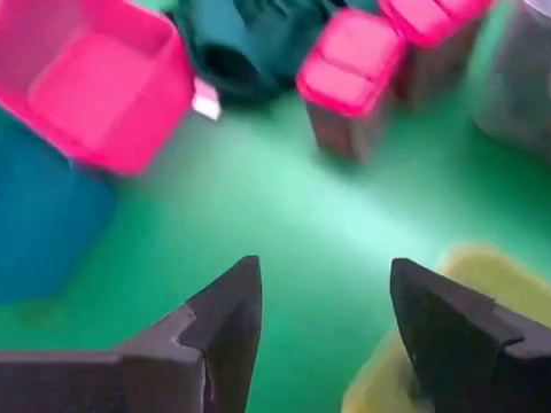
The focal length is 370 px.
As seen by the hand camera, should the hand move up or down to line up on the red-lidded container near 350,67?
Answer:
Up, as the camera sees it.
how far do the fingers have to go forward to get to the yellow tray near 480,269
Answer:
Still 8.4 cm.
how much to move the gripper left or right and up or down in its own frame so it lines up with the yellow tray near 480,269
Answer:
Go 9.2 cm to the right and 4.8 cm down.
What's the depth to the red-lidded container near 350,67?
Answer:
That's 22.8 cm.
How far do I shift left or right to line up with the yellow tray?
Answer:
Estimate: 9.2 cm to the right.
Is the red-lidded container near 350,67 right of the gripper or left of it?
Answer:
Easy: right.
